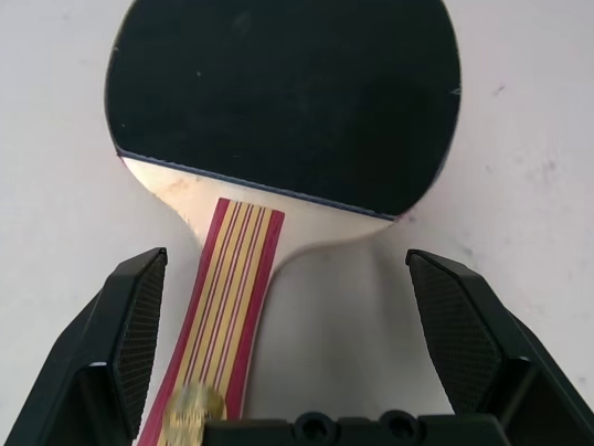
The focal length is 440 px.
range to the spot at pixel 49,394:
68 mm
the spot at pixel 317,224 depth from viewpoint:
151 mm
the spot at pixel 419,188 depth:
152 mm
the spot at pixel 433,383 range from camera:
154 mm
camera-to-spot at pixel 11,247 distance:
155 mm
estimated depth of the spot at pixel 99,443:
81 mm
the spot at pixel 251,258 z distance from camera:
143 mm
